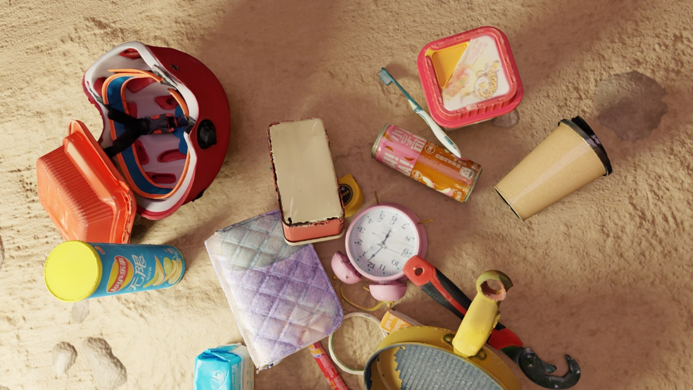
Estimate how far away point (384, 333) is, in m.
0.70
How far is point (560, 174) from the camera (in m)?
0.61
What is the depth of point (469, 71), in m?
0.60
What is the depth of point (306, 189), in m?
0.64
